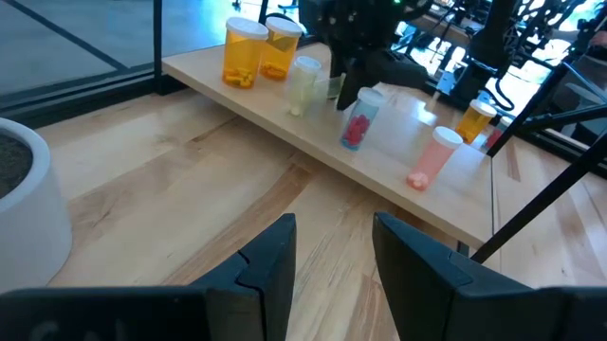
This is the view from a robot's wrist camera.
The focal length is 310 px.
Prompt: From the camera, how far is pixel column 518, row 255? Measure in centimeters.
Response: 35.0cm

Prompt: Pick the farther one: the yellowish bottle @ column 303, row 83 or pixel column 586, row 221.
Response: pixel column 586, row 221

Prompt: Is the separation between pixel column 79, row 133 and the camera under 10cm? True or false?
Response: false

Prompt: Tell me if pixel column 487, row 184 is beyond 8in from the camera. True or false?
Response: true

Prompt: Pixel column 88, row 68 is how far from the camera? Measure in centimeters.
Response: 190.0cm

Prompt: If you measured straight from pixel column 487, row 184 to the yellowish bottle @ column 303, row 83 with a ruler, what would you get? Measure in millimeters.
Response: 239mm

